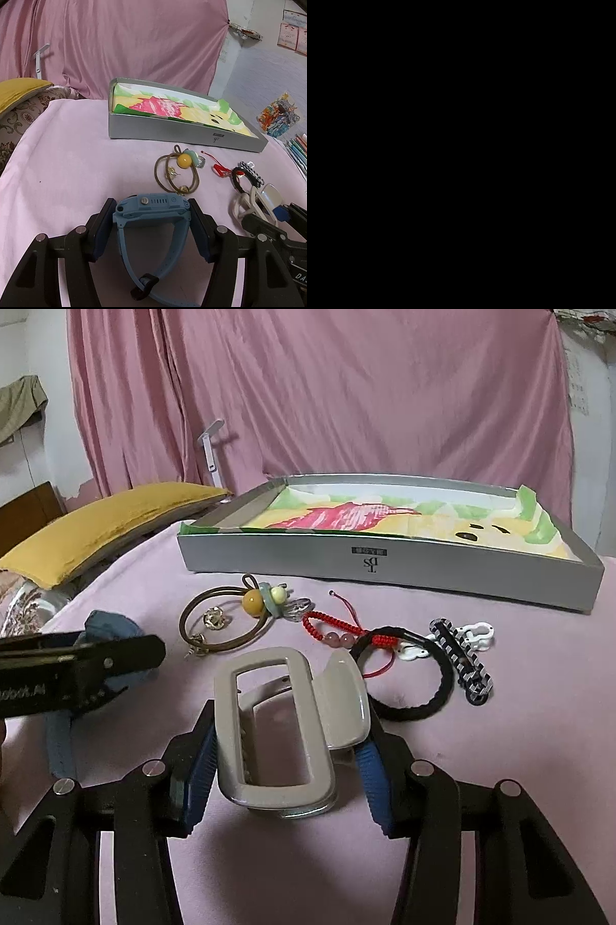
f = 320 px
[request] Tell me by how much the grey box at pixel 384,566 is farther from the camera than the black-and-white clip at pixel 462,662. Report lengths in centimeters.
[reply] Around 6.1 cm.
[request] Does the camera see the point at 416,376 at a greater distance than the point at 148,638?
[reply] Yep.
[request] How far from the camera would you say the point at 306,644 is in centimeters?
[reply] Around 17.8 cm.
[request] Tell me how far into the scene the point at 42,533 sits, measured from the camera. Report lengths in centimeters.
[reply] Around 52.5 cm.
